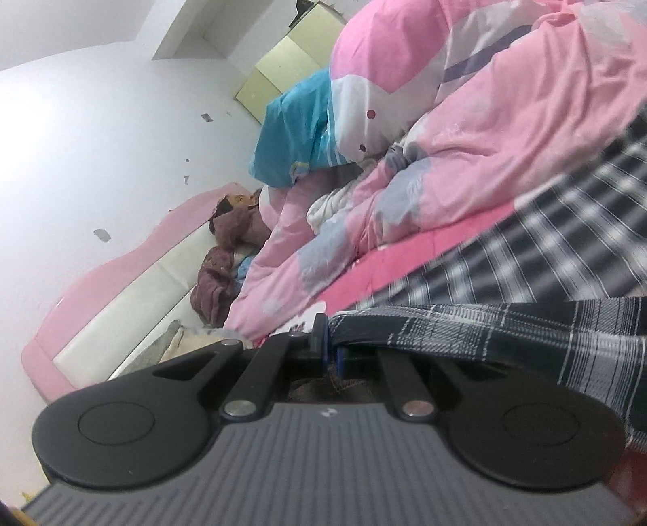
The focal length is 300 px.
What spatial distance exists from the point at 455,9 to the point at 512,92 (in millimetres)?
217

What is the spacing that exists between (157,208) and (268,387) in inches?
66.50

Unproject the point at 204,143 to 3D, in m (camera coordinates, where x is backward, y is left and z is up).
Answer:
(-1.944, 0.878, 0.786)

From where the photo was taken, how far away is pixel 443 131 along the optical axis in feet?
1.77

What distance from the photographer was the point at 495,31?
1.331 ft

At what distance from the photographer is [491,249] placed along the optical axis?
14.12 inches

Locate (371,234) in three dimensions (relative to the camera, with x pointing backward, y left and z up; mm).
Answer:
(-703, -101, 45)

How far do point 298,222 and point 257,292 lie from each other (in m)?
0.27

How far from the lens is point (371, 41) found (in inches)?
22.16

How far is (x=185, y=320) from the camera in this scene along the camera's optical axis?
115.1 centimetres

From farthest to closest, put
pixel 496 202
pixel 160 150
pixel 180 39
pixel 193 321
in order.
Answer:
pixel 180 39
pixel 160 150
pixel 193 321
pixel 496 202

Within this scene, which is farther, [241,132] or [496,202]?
[241,132]

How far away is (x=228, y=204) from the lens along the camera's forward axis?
1.36 m

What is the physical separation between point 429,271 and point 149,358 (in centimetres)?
88.4

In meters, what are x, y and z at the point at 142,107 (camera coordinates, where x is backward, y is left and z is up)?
(-1.654, 1.296, 1.018)

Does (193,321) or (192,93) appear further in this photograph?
(192,93)

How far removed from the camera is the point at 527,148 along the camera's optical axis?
14.70 inches

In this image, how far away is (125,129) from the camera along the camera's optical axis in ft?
4.87

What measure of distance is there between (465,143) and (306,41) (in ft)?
6.67

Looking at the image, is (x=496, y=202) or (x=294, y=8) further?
(x=294, y=8)

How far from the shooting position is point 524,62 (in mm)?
365

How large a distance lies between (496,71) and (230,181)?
71.27 inches

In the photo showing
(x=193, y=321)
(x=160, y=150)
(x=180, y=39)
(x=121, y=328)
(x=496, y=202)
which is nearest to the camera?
(x=496, y=202)
